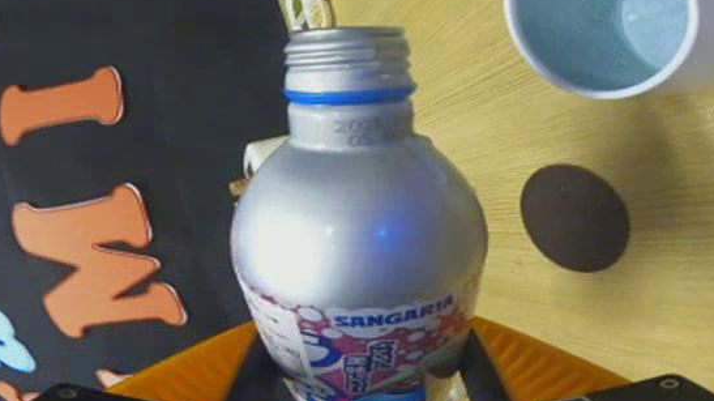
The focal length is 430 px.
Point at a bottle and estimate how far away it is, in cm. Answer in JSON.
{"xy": [357, 221], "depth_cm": 8.5}
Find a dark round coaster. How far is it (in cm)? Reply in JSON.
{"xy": [577, 221], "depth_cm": 20.8}
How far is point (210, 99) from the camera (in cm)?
65.2
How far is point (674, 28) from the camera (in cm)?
12.0
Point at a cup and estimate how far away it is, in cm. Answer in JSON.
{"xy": [635, 18], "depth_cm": 13.3}
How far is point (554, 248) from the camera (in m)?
0.227
